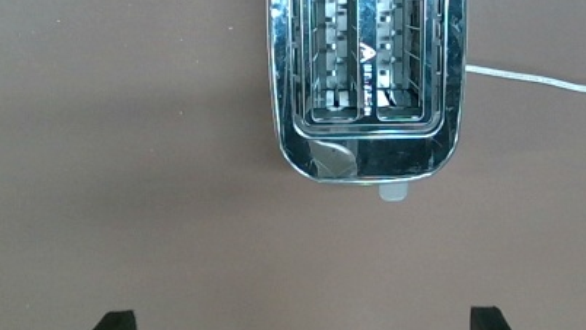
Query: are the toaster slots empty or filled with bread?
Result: empty, no bread inside
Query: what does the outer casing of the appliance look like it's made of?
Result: it looks like shiny, polished metal.
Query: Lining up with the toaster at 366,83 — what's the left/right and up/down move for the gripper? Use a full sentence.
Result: For the TCP to aim directly at the toaster at 366,83, the required in-plane correction is 1.3 inches right and 1.9 inches up.
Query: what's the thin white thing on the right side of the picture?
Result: it's a white power cord.
